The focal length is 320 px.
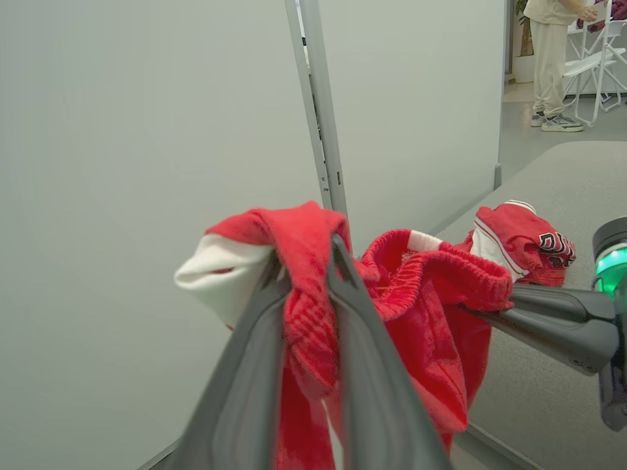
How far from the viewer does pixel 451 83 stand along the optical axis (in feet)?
3.433

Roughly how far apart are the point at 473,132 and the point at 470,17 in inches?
14.49

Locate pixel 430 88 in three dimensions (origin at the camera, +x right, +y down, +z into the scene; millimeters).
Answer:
(358, -451, 990)

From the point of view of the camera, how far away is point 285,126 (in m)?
0.729

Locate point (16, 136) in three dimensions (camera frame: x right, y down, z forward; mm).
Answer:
(-432, -144, 429)

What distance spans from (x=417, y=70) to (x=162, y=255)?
857 mm

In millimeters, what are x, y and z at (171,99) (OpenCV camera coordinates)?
(-254, -244, 560)

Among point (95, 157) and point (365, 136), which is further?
point (365, 136)

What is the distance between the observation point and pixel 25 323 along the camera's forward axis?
1.614 feet

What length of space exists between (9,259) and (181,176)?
308 mm

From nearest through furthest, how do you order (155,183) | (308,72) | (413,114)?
(155,183) < (308,72) < (413,114)

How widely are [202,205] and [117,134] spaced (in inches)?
7.69

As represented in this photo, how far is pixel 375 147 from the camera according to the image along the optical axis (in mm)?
908

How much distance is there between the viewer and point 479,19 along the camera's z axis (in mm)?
1062

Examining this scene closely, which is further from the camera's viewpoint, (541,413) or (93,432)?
(93,432)

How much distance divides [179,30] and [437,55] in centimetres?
77.3

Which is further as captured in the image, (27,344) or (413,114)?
(413,114)

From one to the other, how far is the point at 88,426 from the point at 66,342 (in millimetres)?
197

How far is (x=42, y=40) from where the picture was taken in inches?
16.46

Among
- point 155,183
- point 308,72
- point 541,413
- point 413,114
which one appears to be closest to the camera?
point 541,413

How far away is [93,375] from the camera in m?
0.574

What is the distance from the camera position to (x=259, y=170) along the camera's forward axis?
0.711 m

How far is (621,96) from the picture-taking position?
279.7 cm
